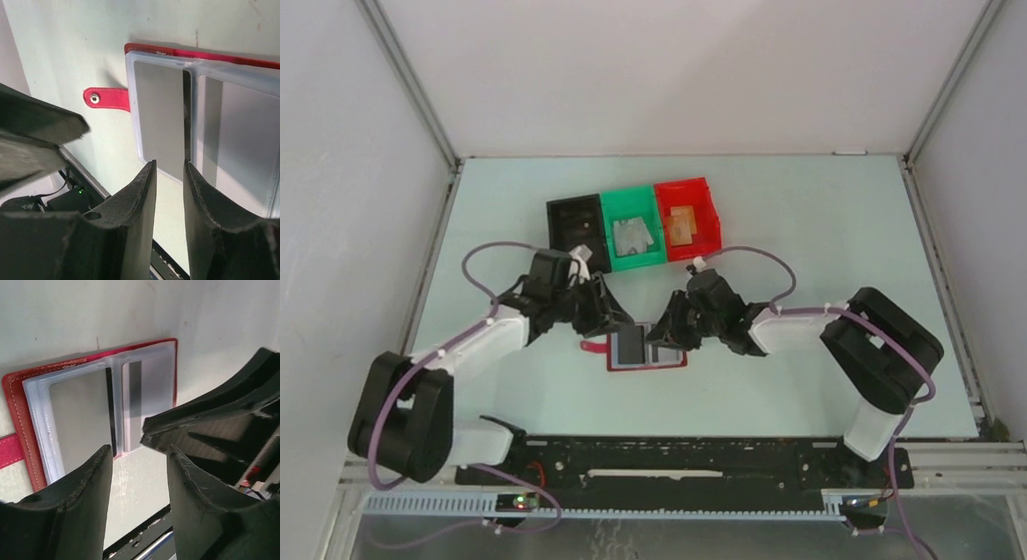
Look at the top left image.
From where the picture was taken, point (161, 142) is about 19.4cm away.
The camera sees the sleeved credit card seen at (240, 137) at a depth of 12.4cm.
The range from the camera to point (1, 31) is 53.6cm.
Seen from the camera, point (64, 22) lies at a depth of 29.0cm.
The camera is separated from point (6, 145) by 13.0cm.
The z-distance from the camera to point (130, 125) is 25.0cm.
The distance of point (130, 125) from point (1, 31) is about 43.8cm.
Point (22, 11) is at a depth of 41.0cm.
